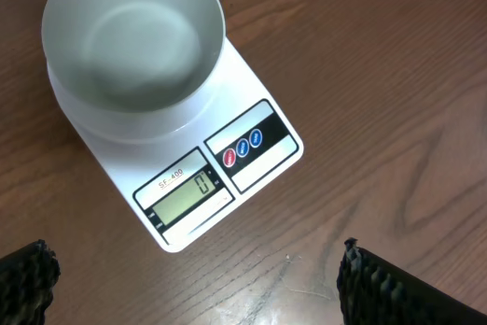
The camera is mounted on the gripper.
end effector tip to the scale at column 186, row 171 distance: 16 cm
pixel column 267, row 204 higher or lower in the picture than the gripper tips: higher
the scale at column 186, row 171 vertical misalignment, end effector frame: 5 cm down
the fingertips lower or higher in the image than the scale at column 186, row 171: lower
